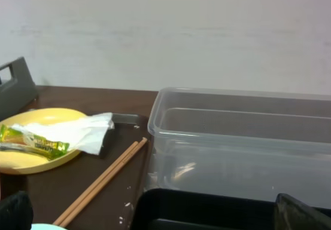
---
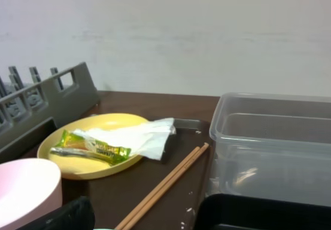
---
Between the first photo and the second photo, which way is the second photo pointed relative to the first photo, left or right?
left
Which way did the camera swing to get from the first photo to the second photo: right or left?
left
